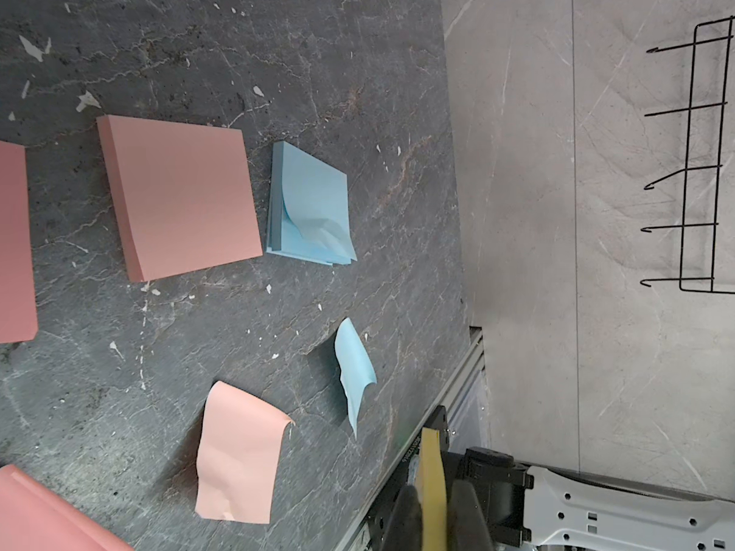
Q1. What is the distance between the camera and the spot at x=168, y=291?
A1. about 25.1 centimeters

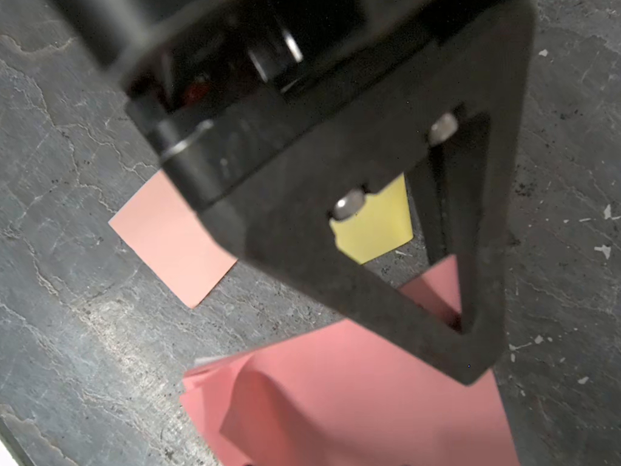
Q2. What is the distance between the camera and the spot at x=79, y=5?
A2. about 4.7 centimeters

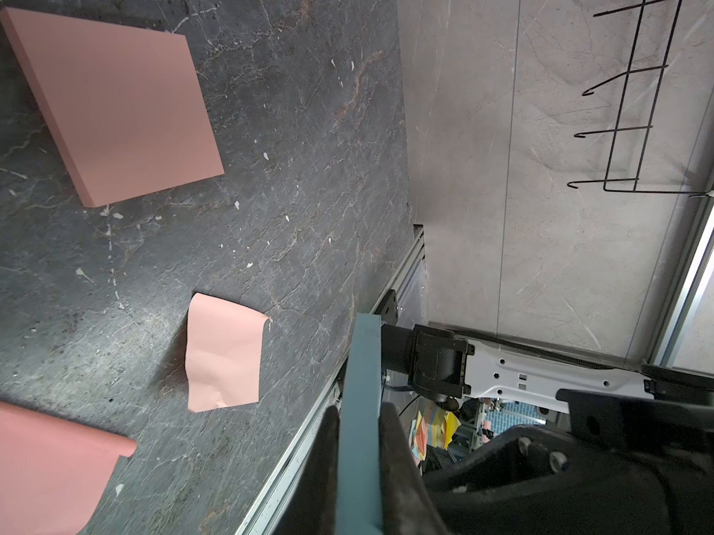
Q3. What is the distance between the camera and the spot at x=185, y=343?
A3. about 20.6 centimeters

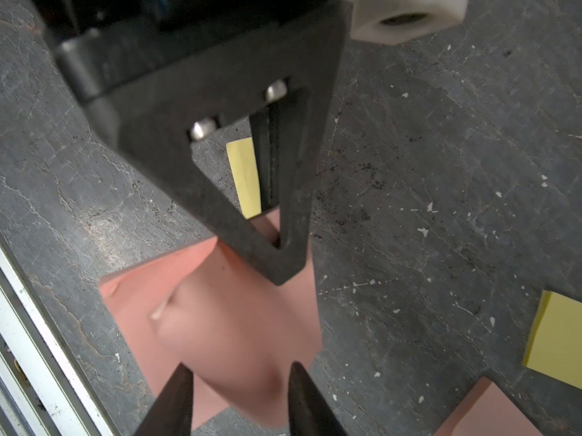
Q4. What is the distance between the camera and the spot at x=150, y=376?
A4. about 9.0 centimeters

